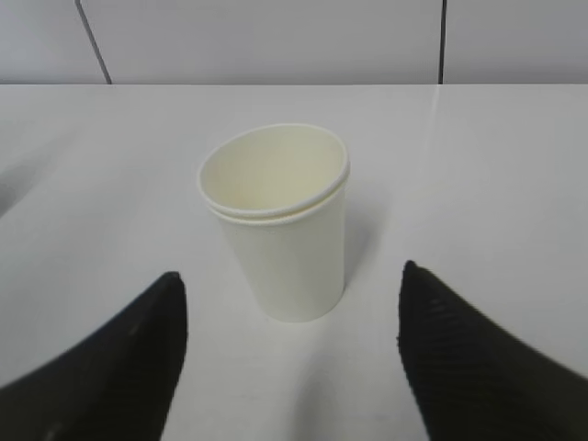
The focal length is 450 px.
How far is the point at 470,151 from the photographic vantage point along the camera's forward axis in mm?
344

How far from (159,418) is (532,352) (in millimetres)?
77

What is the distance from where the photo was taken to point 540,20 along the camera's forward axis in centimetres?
39.1

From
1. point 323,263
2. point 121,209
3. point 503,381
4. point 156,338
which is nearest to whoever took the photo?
point 503,381

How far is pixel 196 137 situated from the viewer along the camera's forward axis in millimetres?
429

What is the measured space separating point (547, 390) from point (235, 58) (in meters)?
0.49

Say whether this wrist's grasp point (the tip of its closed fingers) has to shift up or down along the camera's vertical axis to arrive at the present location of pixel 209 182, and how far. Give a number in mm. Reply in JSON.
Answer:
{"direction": "up", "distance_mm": 36}

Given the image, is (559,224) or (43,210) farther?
(43,210)

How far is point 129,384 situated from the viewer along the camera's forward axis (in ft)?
0.26

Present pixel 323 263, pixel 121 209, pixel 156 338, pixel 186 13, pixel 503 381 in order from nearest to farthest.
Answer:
pixel 503 381
pixel 156 338
pixel 323 263
pixel 121 209
pixel 186 13

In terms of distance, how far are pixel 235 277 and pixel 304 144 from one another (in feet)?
0.32

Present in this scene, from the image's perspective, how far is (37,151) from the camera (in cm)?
45.8

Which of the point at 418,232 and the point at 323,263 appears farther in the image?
the point at 418,232

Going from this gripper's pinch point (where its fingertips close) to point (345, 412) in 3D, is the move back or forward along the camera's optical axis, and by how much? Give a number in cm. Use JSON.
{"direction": "forward", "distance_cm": 8.4}

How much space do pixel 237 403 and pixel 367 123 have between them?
0.26 metres

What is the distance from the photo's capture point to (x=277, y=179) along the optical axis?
251mm

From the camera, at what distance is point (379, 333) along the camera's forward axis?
0.767 feet

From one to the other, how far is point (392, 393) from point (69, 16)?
0.55m

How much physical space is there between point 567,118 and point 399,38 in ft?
0.54

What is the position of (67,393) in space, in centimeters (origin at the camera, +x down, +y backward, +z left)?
(2.8, -6.7, 3.4)

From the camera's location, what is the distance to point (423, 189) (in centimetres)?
31.8

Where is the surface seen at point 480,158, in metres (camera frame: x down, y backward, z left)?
(-0.034, -0.335, -0.136)

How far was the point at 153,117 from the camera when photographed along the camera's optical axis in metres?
0.48

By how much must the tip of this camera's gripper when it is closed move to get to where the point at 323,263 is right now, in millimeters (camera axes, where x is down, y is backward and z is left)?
(4, -99, -15)

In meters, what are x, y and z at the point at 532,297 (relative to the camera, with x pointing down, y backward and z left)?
(0.049, -0.236, -0.123)

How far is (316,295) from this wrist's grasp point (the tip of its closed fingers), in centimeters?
11.4

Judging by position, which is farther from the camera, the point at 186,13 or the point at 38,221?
the point at 186,13
